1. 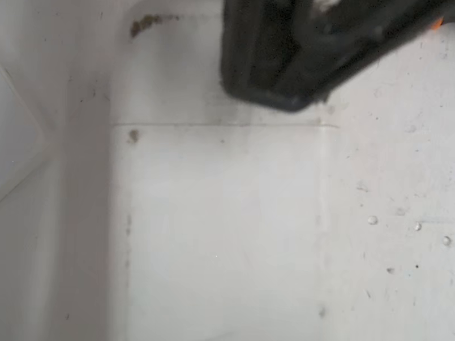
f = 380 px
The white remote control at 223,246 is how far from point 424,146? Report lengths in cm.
Just about 11.6 centimeters.
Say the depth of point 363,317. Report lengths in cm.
Its depth is about 16.0 centimeters.
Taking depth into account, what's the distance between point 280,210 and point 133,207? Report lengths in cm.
approx 3.2 centimeters
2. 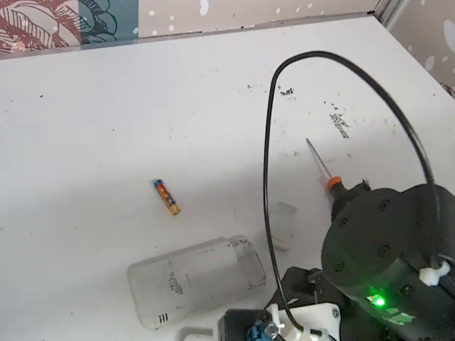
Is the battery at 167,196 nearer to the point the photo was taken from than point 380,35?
Yes.
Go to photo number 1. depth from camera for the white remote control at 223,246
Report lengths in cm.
Roughly 8.4 centimeters from the viewpoint.
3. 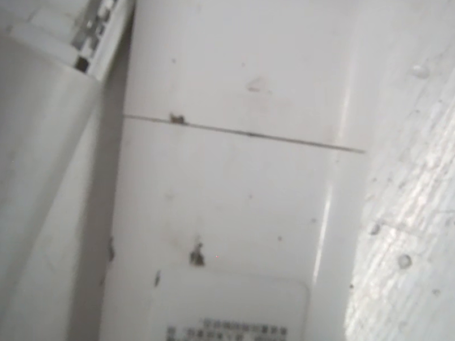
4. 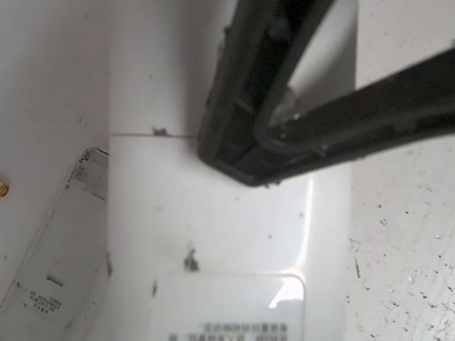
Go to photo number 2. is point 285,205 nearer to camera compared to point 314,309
No.
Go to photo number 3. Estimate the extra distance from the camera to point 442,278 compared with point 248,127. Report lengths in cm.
Around 2.2 centimeters deeper.
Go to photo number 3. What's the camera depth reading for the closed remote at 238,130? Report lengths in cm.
Maybe 7.8 centimeters.
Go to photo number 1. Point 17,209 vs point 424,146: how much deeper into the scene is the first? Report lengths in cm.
Just about 3.0 centimeters.
